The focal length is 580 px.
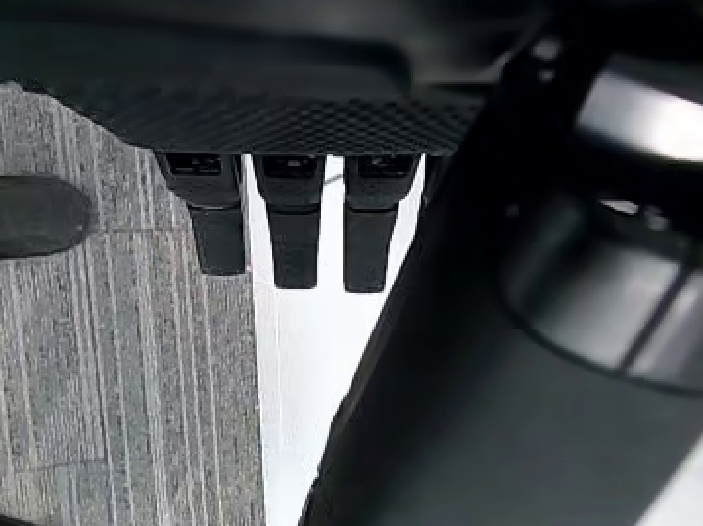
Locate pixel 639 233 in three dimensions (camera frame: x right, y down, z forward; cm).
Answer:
(2.0, -0.2, 4.1)

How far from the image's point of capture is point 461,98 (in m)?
0.064

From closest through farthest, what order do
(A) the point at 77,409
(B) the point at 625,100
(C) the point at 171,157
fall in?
1. (B) the point at 625,100
2. (C) the point at 171,157
3. (A) the point at 77,409

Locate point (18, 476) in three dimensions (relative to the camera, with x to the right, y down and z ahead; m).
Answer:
(-0.318, 0.203, 0.527)

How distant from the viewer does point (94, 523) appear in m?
0.549

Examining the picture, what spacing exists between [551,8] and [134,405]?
590 millimetres

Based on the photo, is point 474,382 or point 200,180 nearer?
point 474,382

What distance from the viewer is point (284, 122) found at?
76 mm

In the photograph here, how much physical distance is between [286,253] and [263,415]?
1.544 ft

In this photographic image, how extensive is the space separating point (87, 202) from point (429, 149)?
54.3 cm

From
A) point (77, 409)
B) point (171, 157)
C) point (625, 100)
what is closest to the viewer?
point (625, 100)

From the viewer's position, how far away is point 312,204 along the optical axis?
142 mm

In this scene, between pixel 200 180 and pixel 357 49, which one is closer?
pixel 357 49

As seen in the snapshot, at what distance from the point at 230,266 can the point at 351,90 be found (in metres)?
0.104

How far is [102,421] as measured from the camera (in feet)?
1.822

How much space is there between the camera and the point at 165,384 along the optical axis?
577 mm

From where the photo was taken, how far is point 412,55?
55 millimetres

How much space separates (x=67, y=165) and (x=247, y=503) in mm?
389

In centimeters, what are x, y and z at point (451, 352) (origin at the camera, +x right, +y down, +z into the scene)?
(0.8, 0.7, 4.7)

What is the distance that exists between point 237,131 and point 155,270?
0.529 metres

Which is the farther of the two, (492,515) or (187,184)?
(187,184)

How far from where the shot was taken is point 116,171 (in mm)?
569

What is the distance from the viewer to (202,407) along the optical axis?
0.589m
